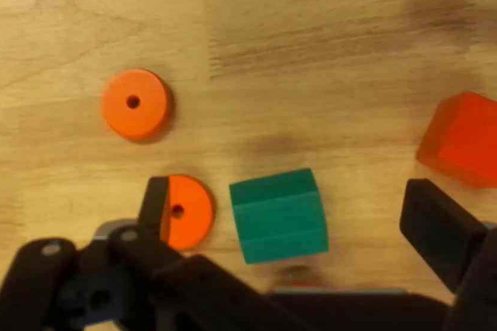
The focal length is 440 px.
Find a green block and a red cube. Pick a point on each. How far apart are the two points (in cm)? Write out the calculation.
Green block: at (279, 217), depth ≈ 18.6 cm
Red cube: at (481, 140), depth ≈ 18.6 cm
Offset across the image ≈ 9.2 cm
Depth offset = 18.6 - 18.6 = 0.0 cm
Straight-line distance = √(offset across the image² + depth offset²) = √(9.2² + 0.0²) = 9.2 cm
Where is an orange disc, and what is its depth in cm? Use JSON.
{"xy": [193, 211], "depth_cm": 21.5}
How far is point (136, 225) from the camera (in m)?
0.120
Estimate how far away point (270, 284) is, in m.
0.220
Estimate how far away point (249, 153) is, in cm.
22.7
